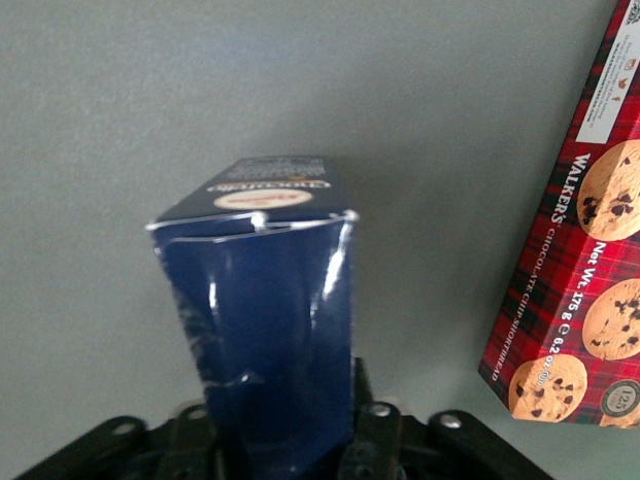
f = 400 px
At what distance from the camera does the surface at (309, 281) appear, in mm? 81mm.
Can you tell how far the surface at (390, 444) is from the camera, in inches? 3.7in.
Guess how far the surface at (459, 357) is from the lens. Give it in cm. 26.2cm.
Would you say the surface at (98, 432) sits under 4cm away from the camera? No.
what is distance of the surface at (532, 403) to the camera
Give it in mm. 212mm.
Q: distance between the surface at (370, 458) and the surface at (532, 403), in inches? 6.6in.
